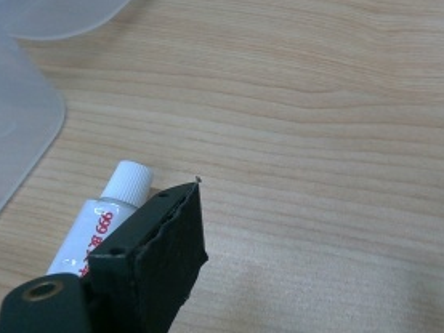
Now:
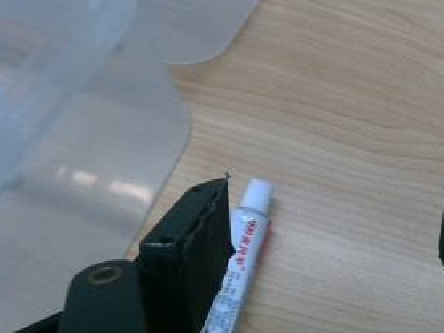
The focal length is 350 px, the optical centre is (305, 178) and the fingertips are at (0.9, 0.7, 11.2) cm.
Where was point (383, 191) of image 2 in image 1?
[310, 167]
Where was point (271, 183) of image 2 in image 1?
[154, 169]
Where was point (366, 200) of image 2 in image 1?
[286, 181]
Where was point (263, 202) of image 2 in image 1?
[132, 191]
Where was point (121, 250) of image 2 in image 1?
out of view
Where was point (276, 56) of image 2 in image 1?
[180, 31]
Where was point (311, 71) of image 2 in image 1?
[221, 41]
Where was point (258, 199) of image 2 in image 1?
[125, 187]
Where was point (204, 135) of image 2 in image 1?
[82, 124]
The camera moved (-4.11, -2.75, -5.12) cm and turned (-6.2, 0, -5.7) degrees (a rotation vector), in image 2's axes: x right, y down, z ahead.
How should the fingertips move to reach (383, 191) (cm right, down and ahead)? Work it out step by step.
Same point in image 1: (310, 167)
Lens distortion: small
Corrected for the turn = (310, 167) rotated by (6.2, 0, 5.7) degrees = (313, 129)
Parallax in x = 313 − 383 = -70 px
Pixels from centre = 313 − 305 = 8 px
Depth = (focal length × move right − pixels from centre × move ahead) / parallax = (350 × (-4.11) − 8 × (-5.12)) / (-70) = (-1438.5 − (-40.96)) / (-70) = -1397.54 / (-70) = 20.0 cm
Right of the camera = (x − centre x) × depth / focal length = (383 − 305) × 20.0 / 350 = 4.5 cm
Down from the camera = (y − centre y) × depth / focal length = (191 − 178) × 20.0 / 350 = 0.7 cm
From the fingertips = (right, down, depth) − fingertips = (4.5, 0.7, 20.0) − (0.9, 0.7, 11.2) = (3.6, 0.0, 8.8) cm
Would closing now pinch that exact spot? no
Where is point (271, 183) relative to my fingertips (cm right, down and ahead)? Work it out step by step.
Same point in image 1: (154, 169)
Lens distortion: small
Corrected for the turn = (154, 169) rotated by (6.2, 0, 5.7) degrees = (156, 116)
Parallax in x = 156 − 271 = -115 px
Pixels from centre = 156 − 305 = -149 px
Depth = (focal length × move right − pixels from centre × move ahead) / parallax = (350 × (-4.11) − (-149) × (-5.12)) / (-115) = (-1438.5 − 762.88) / (-115) = -2201.38 / (-115) = 19.1 cm
Right of the camera = (x − centre x) × depth / focal length = (271 − 305) × 19.1 / 350 = -1.9 cm
Down from the camera = (y − centre y) × depth / focal length = (183 − 178) × 19.1 / 350 = 0.3 cm
From the fingertips = (right, down, depth) − fingertips = (-1.9, 0.3, 19.1) − (0.9, 0.7, 11.2) = (-2.8, -0.4, 7.9) cm
Would closing now pinch that exact spot? no
